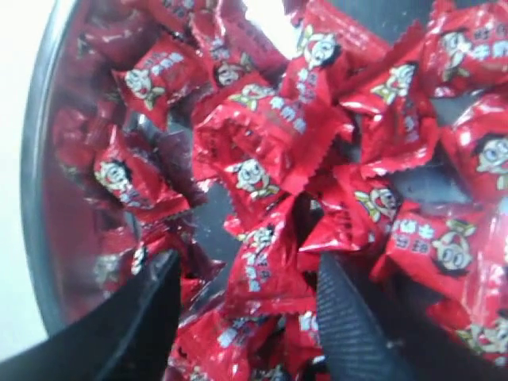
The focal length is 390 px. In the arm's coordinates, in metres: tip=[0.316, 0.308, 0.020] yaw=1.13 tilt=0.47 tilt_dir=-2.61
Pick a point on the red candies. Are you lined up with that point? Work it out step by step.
Red candies: at (254, 171)
Where the gripper would land: (263, 267)
Error right in the picture: about -0.005 m
Error up in the picture: about 0.031 m
Picture right, in the arm's axes = (cos(yaw), sin(yaw)) = (cos(1.13), sin(1.13)) = (0.427, 0.904)
Picture up, in the arm's axes = (-sin(yaw), cos(yaw)) = (-0.904, 0.427)
Move = error right * picture right + error up * picture up = -0.005 * (0.427, 0.904) + 0.031 * (-0.904, 0.427) = (-0.030, 0.009) m
New position = tip + move = (0.316, 0.308) + (-0.030, 0.009) = (0.286, 0.317) m
Length of the move = sqrt((-0.030)^2 + 0.009^2) = 0.031 m
Lined up (within 0.02 m)? 0.031 >= 0.02, so no
